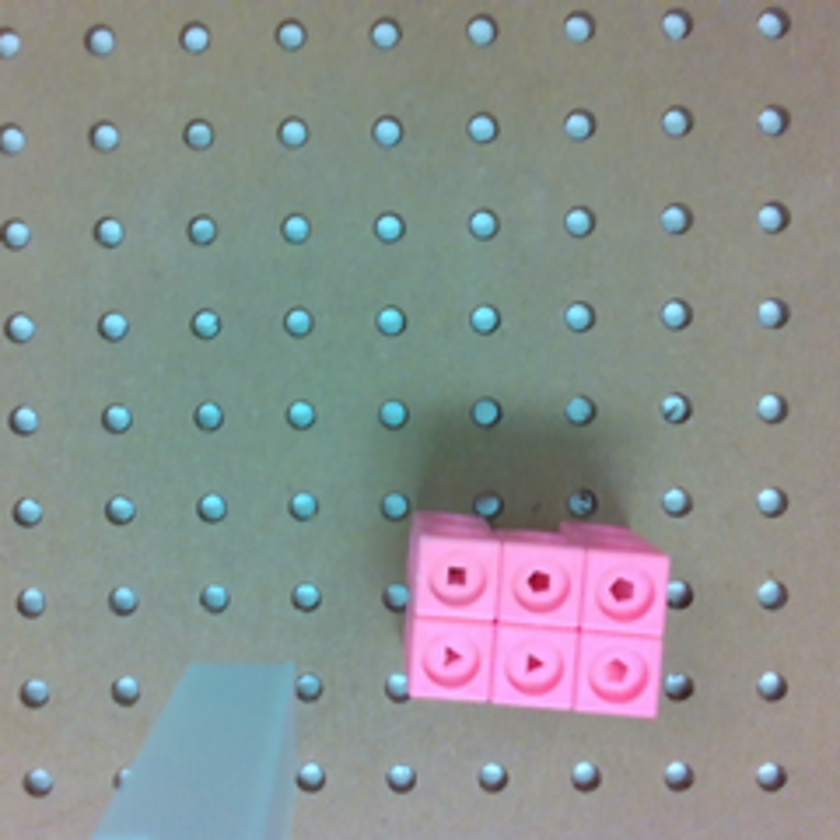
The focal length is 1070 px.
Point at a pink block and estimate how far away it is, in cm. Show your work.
Pixel: (621, 666)
Edges: (577, 671), (661, 679)
Apparent span = √((661 - 577)² + (679 - 671)²) = 84 px
True span ≈ 2.0 cm
Distance = focal length · true span / apparent span = 1070 · 2.0 / 84 = 25.5 cm
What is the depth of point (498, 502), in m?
0.29
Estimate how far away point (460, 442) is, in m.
0.29
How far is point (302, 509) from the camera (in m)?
0.29
